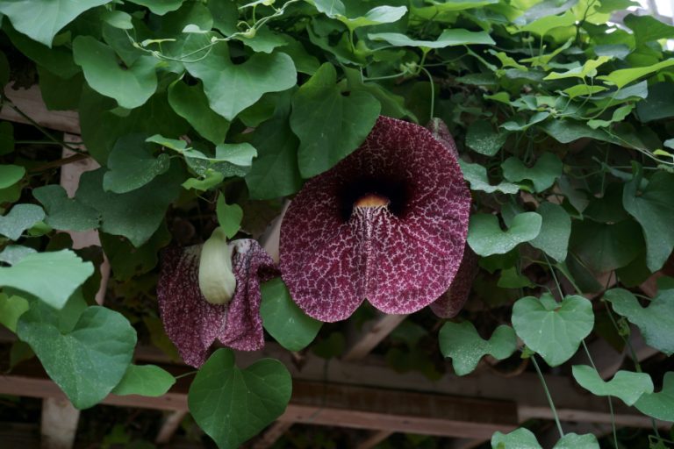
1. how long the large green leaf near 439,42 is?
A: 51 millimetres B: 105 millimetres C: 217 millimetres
B
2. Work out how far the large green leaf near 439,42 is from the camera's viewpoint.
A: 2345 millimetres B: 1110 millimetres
B
